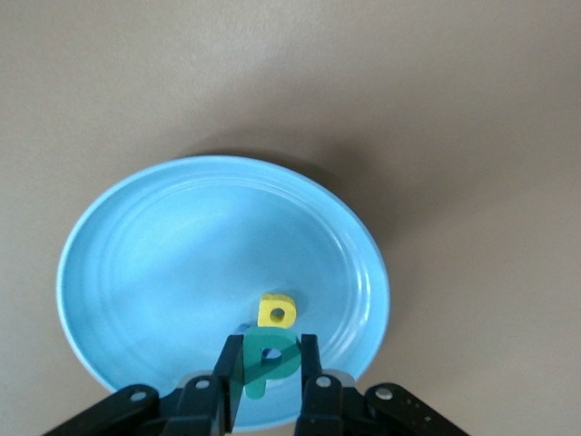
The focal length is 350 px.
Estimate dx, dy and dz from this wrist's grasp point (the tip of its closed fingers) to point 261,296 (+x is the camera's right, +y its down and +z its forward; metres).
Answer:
(-0.010, -0.014, 0.064)

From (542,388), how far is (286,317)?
0.734ft

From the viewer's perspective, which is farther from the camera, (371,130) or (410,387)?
(410,387)

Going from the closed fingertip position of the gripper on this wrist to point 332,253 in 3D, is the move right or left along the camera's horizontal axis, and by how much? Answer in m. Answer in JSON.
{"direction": "right", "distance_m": 0.035}

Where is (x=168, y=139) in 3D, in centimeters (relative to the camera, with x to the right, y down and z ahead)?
(-7.0, -4.6, 19.7)

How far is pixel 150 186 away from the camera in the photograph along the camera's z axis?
19.1 centimetres

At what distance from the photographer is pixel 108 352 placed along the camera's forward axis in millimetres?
227

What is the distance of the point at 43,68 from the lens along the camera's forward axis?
182 mm

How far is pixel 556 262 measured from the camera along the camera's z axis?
0.777 feet

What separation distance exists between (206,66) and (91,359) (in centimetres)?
19.0

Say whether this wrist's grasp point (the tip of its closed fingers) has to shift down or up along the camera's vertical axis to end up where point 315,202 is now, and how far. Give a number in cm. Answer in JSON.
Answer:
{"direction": "up", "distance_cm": 7.3}

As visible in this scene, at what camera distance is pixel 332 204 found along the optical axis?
19.0 centimetres

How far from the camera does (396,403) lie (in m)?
0.104

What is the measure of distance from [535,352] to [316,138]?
0.235 metres

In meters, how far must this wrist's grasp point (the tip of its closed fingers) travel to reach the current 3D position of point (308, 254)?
0.072

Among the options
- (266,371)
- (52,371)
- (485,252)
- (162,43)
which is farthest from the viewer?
(52,371)

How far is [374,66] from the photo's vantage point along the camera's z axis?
188 mm

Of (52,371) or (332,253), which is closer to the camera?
(332,253)

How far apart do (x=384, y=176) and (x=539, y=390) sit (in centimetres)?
22.7

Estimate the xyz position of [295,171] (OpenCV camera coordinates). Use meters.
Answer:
(0.001, -0.030, 0.206)

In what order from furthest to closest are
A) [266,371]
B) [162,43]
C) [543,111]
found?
[543,111], [162,43], [266,371]

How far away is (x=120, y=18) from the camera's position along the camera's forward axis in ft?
0.574

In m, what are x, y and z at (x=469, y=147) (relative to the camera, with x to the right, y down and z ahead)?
(0.104, -0.044, 0.206)

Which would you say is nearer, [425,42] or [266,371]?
[266,371]

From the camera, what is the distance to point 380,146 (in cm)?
20.3

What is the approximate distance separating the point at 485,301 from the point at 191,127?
226 millimetres

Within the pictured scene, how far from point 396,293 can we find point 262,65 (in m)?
0.167
